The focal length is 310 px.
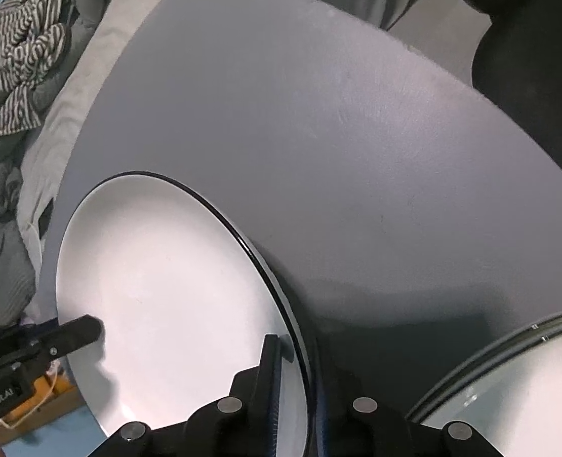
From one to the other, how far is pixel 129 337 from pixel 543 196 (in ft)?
0.751

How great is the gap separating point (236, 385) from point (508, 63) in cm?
42.1

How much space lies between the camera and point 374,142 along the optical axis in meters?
0.126

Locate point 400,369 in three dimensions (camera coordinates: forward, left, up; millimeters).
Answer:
(123, -54, -62)

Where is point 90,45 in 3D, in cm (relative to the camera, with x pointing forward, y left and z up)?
(62.9, 51.5, 51.7)

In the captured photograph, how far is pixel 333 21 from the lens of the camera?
0.428 feet

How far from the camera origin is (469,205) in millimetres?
111

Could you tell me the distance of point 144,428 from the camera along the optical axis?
0.201ft

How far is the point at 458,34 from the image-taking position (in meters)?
0.661

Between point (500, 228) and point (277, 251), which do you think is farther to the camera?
point (277, 251)

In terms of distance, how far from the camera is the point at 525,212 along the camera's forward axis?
0.100 metres

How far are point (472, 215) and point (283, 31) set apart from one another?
0.127m

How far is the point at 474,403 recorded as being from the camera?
76 millimetres

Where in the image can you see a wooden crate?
(37, 401)

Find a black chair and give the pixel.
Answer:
(559, 142)

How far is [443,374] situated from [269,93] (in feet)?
0.511

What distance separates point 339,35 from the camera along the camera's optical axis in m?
0.130

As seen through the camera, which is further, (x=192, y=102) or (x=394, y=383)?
(x=192, y=102)
